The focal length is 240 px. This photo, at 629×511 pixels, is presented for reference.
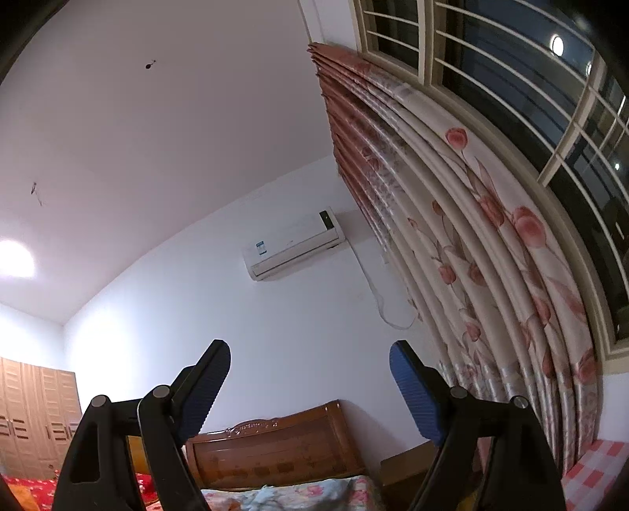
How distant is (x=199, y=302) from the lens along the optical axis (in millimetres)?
2130

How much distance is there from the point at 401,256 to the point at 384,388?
947mm

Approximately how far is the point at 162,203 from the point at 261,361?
1782 millimetres

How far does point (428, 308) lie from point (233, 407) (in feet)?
5.525

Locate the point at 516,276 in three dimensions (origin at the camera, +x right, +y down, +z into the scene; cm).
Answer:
(51.5, 0.4, 44.0)

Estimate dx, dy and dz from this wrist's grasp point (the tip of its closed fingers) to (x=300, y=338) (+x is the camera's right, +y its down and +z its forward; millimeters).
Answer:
(-71, 458, 1694)

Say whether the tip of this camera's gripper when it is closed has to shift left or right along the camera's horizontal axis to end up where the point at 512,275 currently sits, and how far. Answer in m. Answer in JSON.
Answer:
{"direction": "right", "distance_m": 0.509}

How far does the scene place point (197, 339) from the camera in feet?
6.597

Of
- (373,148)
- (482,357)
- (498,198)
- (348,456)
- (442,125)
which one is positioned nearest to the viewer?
(498,198)

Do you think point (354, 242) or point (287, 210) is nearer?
point (354, 242)

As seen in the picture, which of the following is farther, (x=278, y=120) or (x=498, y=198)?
(x=278, y=120)

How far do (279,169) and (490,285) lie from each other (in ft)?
7.180

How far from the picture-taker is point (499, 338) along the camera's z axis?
0.633m

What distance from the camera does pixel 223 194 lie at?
2283 mm

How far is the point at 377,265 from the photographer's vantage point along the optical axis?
186.7 cm

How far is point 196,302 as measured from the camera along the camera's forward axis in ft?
7.010

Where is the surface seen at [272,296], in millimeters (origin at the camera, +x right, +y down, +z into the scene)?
(-315, 185, 1993)

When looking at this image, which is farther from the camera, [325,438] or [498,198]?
[325,438]

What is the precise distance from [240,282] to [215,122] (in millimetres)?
1402

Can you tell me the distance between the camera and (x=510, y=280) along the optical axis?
0.462 meters

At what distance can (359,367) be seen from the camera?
1.651 metres

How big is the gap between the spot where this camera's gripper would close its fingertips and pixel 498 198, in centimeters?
60.3

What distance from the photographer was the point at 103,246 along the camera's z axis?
2.038m

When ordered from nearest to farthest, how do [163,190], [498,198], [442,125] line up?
1. [498,198]
2. [442,125]
3. [163,190]

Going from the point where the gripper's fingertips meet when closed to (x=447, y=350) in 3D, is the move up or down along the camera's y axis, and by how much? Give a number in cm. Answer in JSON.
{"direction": "down", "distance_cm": 39.4}

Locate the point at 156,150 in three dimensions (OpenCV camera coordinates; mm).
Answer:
(-1272, -1026, 1509)

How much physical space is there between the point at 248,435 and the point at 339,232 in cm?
181.0
